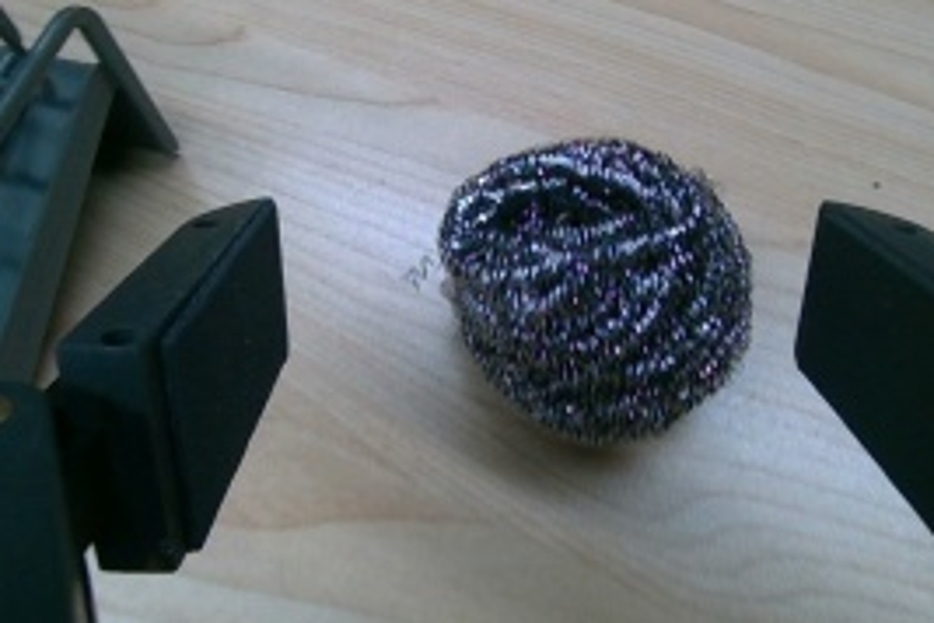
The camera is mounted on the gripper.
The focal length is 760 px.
width of the round steel-wool scourer = 5.6cm
